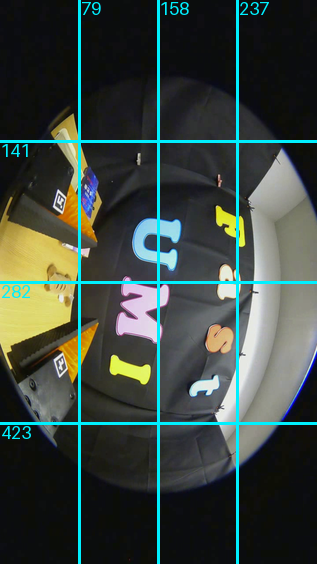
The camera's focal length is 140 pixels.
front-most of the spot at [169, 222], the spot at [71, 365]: the spot at [71, 365]
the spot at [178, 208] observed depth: 928 millimeters
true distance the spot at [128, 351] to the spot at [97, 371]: 329 millimeters
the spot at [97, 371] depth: 817 millimeters
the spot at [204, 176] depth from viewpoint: 939 millimeters
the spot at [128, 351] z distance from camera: 840 millimeters
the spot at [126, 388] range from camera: 823 millimeters
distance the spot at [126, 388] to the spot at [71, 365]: 1013 millimeters
